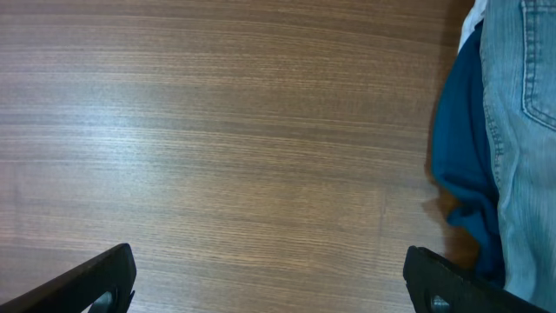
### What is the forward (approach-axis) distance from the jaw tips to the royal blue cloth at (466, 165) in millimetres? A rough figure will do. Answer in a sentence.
Projected onto the approach axis, the distance from the fingertips to the royal blue cloth comes to 192 millimetres.

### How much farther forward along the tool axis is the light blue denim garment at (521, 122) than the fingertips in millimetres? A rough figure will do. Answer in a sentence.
Along the tool axis, the light blue denim garment sits beyond the tool tip by 189 millimetres.

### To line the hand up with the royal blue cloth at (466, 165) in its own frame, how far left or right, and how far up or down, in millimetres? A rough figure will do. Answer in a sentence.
The in-plane displacement from the gripper axis to the royal blue cloth at (466, 165) amounts to 199 millimetres to the right and 60 millimetres down.

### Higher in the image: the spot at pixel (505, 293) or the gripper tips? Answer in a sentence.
The gripper tips are higher in the image.

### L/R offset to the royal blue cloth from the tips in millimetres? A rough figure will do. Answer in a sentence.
In the left-right direction, the royal blue cloth is displaced from the claw by 199 millimetres to the right.

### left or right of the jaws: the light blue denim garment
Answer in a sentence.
To line up with the light blue denim garment, the gripper must shift right.

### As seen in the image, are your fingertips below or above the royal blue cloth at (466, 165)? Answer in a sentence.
The fingertips appear below the royal blue cloth at (466, 165) in the image.

